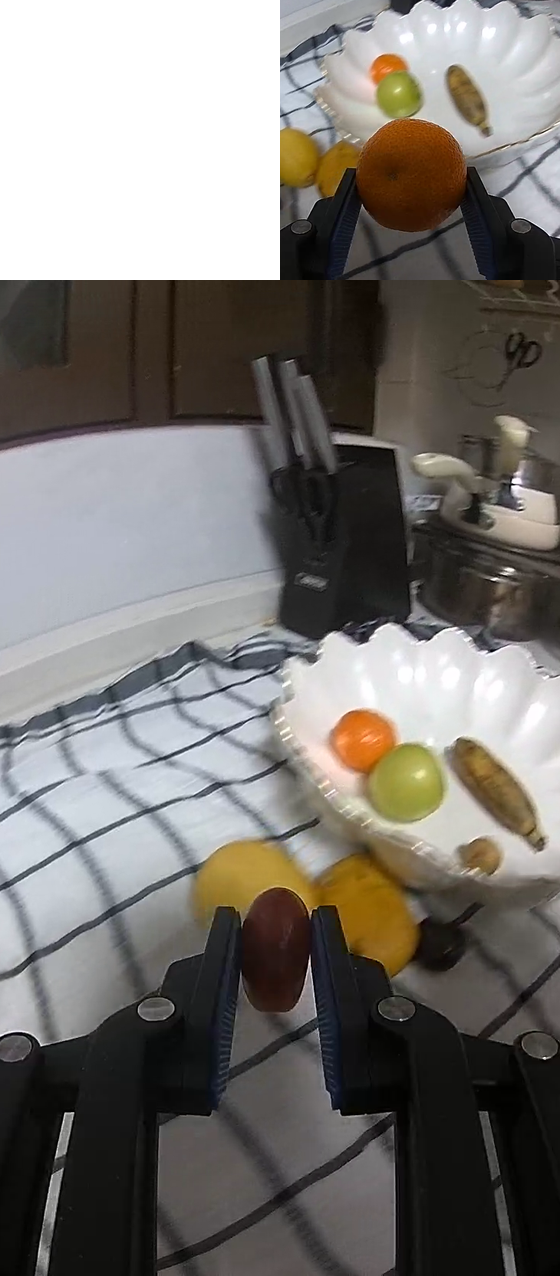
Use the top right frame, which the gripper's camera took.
viewer distance to the green apple @ 399,93 (inches): 10.8
viewer distance to the brown-spotted banana @ 468,99 (inches): 10.7
the brown-spotted banana @ 468,99 width (real) (inches): 1.2
